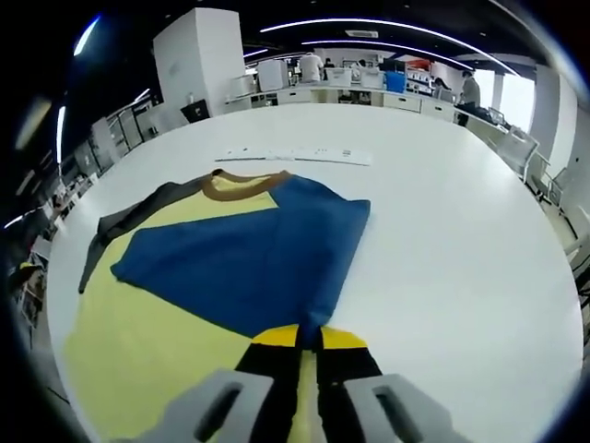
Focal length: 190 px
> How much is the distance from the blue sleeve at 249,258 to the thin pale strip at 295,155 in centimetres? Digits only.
21.4
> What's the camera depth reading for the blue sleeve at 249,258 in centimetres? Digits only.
16.1
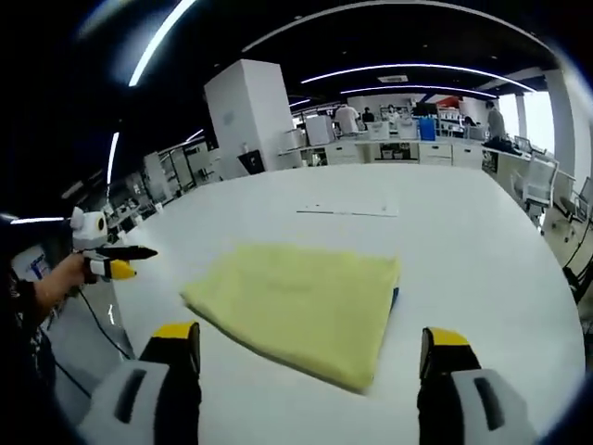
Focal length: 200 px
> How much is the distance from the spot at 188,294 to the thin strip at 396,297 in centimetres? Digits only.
39.4
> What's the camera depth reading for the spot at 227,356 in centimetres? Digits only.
22.0
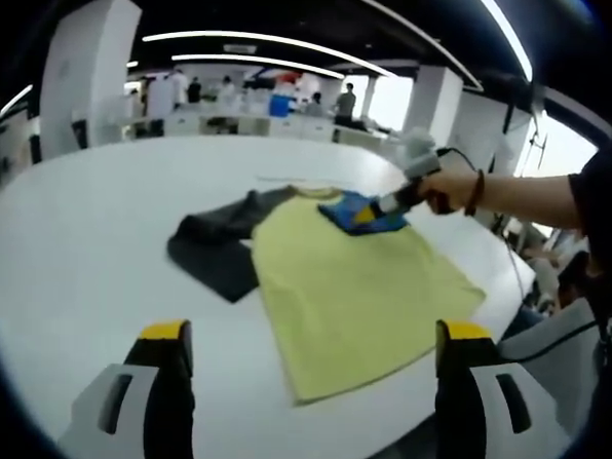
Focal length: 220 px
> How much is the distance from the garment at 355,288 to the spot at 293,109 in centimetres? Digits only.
572.0
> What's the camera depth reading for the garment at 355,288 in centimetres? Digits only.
28.4
